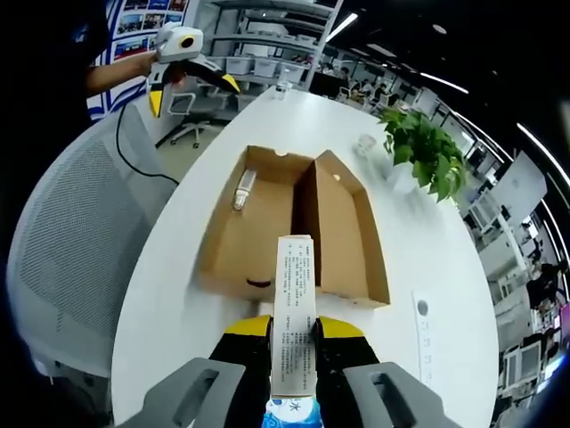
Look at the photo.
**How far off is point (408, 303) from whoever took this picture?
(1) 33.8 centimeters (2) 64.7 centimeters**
1

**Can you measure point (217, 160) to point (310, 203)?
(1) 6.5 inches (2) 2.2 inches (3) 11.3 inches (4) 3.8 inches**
3

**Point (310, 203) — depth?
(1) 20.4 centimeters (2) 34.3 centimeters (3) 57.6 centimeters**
2

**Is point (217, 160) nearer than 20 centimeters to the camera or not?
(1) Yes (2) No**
2

